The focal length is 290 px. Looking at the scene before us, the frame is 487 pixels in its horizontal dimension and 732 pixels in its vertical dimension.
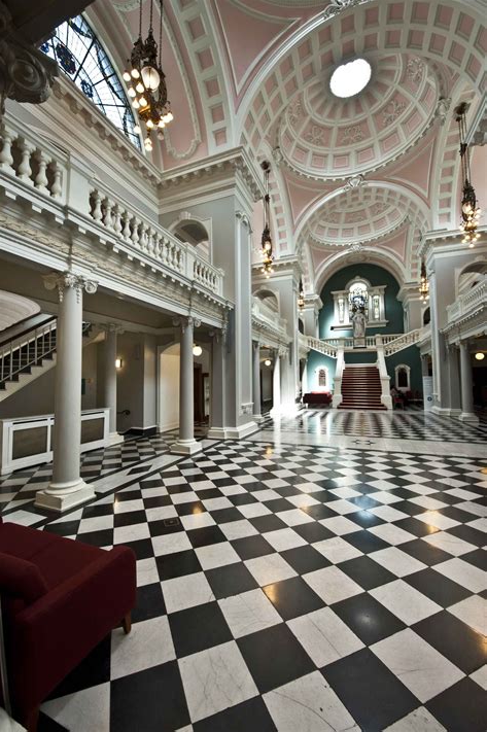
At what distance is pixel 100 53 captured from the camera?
8042 millimetres

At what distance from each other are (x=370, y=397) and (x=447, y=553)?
49.9ft

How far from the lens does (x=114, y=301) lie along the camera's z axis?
739 cm

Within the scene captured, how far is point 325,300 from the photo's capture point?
27.1 metres

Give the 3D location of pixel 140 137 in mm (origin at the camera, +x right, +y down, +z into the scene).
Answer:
(-3343, -7421, 9343)

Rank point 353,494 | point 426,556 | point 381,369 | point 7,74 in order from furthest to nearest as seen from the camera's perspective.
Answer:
point 381,369 > point 353,494 > point 426,556 > point 7,74

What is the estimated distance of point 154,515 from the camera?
3.84 m

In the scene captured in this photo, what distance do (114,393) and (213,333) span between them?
11.4ft

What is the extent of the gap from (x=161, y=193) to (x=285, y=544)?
10.9m

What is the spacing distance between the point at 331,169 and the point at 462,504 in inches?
680

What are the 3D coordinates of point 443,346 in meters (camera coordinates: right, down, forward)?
(9.50, -0.94, 13.75)

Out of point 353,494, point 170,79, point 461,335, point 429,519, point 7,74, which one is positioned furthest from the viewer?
point 461,335

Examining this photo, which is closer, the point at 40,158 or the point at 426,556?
the point at 426,556

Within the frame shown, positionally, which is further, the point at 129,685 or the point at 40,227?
the point at 40,227

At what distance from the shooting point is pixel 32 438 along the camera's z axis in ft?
20.4

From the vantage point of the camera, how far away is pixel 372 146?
1491cm

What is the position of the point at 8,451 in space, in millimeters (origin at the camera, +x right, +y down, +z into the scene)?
(-4689, 1703, 5760)

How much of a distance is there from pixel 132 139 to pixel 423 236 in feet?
43.9

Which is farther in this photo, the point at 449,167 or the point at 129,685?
the point at 449,167

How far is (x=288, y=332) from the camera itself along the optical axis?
55.7 ft

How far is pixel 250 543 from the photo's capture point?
3.18 m

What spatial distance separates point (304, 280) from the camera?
24478 millimetres

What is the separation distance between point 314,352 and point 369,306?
24.3 feet
